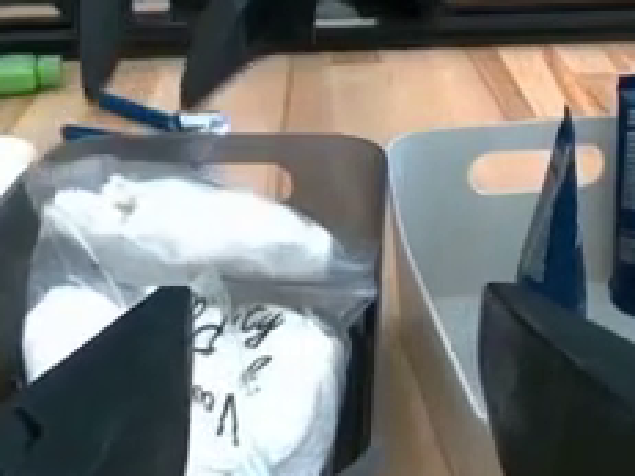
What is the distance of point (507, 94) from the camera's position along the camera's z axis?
630 millimetres

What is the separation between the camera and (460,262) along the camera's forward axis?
39.4 centimetres

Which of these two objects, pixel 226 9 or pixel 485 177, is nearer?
pixel 226 9

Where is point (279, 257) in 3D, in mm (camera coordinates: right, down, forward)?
(-13, 6, 295)

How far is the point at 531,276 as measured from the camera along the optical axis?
33.3 cm

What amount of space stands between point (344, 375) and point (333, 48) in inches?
18.62

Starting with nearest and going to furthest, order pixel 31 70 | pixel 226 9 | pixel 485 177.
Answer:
1. pixel 226 9
2. pixel 485 177
3. pixel 31 70

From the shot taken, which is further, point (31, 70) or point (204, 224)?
point (31, 70)

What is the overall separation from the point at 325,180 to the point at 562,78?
347 millimetres

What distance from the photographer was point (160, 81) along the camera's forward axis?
67.3cm

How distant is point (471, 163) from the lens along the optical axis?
1.230 feet

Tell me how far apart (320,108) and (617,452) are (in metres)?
0.557

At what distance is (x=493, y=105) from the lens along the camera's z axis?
2.017 ft

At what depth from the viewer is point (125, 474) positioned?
0.244 ft

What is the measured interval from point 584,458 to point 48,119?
0.579m

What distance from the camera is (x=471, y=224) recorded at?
0.386 meters

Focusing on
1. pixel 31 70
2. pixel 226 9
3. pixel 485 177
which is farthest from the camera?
pixel 31 70

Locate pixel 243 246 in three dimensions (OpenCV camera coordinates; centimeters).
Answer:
(-2.5, 0.2, 29.2)

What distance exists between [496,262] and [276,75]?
336 millimetres

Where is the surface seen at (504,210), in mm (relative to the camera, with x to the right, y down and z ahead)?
(78, -12, 385)

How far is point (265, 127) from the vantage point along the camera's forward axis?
0.594 meters

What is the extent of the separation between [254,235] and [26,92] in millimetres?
429
